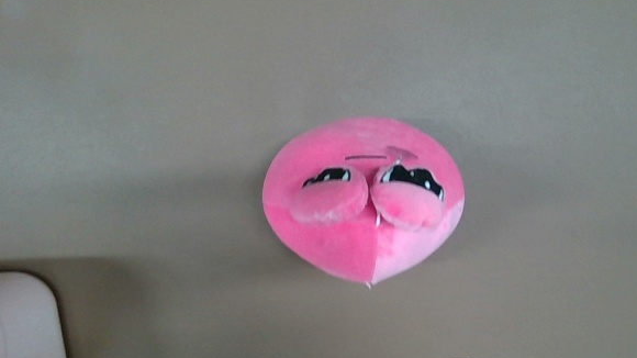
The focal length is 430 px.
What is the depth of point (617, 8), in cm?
43.5
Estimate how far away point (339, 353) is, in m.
0.516
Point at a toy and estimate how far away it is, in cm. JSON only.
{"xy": [365, 198], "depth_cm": 30.0}
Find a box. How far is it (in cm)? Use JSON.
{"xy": [28, 354], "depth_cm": 44.3}
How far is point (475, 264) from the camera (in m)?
0.490
